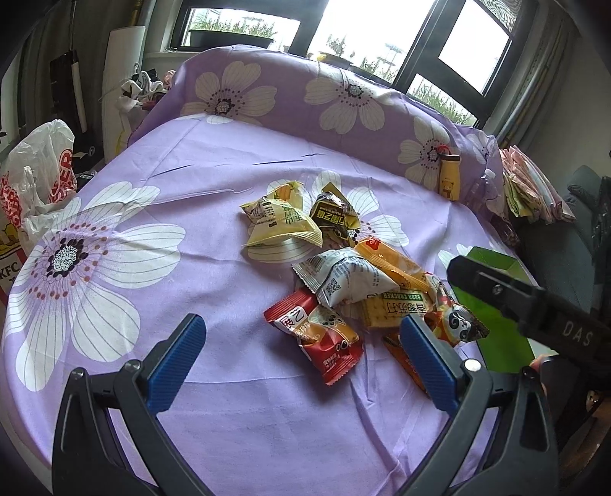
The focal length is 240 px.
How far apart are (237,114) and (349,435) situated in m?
0.616

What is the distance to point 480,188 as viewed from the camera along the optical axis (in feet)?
1.896

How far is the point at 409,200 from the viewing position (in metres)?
0.457

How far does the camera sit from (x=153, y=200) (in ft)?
0.708

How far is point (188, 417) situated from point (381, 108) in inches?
26.78

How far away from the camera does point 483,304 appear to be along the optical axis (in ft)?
0.800

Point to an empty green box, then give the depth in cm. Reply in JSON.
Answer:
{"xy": [493, 305], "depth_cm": 8.8}

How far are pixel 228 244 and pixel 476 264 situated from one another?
0.211 m

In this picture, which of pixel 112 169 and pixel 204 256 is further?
pixel 112 169

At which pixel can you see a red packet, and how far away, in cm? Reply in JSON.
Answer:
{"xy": [317, 336], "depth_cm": 17.6}

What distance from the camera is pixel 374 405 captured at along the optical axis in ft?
0.506

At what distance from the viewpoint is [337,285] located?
186mm

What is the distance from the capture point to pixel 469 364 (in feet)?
0.210

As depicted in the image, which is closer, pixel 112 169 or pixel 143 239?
pixel 143 239

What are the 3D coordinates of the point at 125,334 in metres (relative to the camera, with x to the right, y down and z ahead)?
(-0.135, 0.064, 0.128)

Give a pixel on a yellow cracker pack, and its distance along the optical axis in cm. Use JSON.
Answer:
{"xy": [395, 311], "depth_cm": 21.8}

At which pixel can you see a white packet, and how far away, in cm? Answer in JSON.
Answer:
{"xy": [344, 277], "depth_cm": 18.9}

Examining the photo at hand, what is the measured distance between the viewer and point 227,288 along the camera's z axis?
19.4 cm

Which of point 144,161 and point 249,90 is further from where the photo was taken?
point 249,90

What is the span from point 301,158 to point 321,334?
0.332 meters

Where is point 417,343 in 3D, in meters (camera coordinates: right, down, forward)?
(0.050, 0.042, 0.090)

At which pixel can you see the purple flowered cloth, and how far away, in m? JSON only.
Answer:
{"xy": [229, 412], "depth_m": 0.124}

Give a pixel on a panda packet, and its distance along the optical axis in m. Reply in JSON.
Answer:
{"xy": [456, 322], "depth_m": 0.173}
